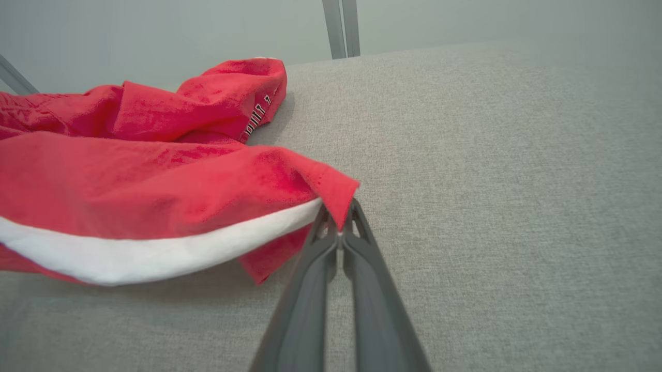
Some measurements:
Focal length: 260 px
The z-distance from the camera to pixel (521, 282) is 15 centimetres.
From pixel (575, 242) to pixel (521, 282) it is 5 centimetres.
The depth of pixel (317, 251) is 8 centimetres.
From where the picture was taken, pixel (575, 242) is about 16 centimetres away.
